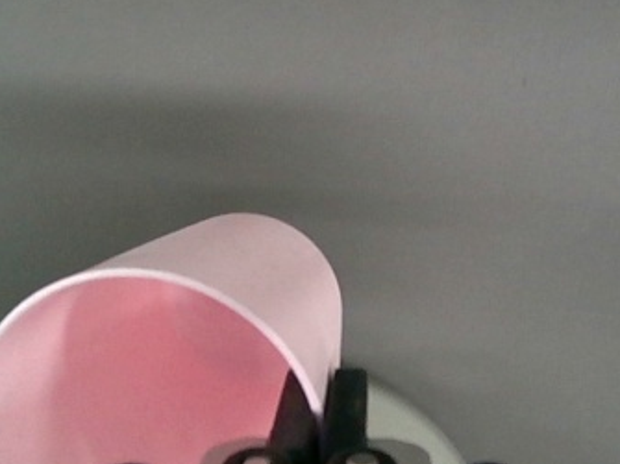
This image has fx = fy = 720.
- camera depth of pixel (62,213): 414 millimetres
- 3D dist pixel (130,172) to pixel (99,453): 251 millimetres
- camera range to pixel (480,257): 414 millimetres
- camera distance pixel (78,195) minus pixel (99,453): 236 millimetres
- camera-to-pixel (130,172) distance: 405 millimetres
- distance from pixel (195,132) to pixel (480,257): 177 millimetres
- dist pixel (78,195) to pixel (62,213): 15 millimetres
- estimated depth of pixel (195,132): 396 millimetres
